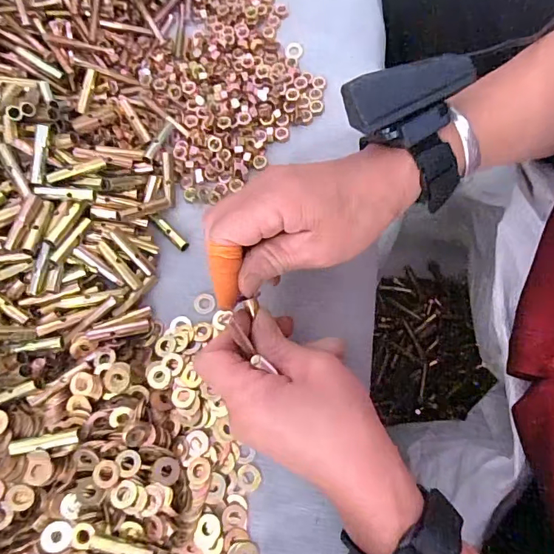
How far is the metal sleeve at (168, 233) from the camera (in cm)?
36.3
